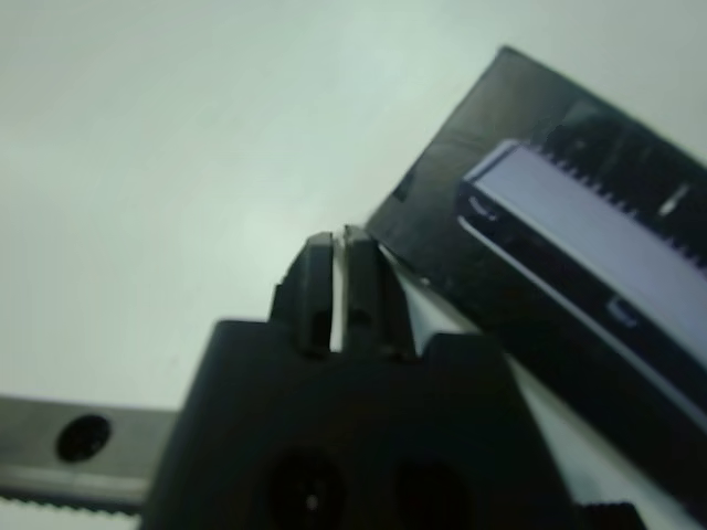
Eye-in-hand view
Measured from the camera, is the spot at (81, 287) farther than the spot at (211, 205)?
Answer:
yes
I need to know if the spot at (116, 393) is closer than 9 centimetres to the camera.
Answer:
no
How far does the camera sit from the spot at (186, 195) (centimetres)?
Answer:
around 14.4 centimetres
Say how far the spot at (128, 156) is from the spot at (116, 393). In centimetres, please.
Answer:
around 12.1 centimetres
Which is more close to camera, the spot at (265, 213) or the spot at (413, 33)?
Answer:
the spot at (413, 33)
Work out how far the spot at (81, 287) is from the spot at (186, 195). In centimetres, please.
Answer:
around 8.9 centimetres
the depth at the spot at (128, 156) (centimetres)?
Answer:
around 15.6 centimetres
